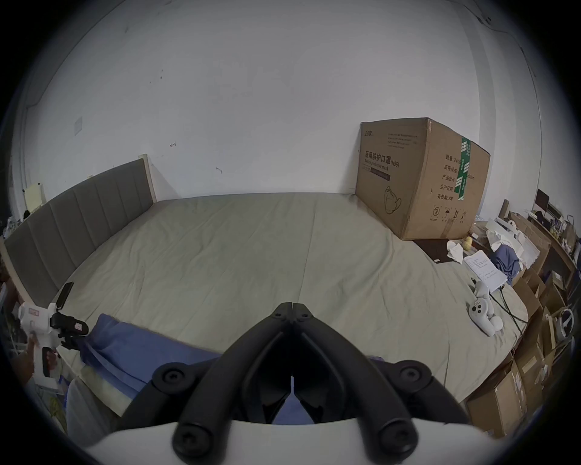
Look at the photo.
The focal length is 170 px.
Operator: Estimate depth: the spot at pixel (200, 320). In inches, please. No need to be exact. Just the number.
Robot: 12
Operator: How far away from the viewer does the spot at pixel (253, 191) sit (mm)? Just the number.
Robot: 1118
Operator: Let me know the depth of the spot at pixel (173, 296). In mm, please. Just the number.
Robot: 362
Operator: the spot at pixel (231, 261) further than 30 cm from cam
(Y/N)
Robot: Y
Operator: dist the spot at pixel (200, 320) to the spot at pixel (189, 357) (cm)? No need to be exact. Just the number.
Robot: 10
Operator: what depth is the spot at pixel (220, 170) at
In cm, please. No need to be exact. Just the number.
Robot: 103
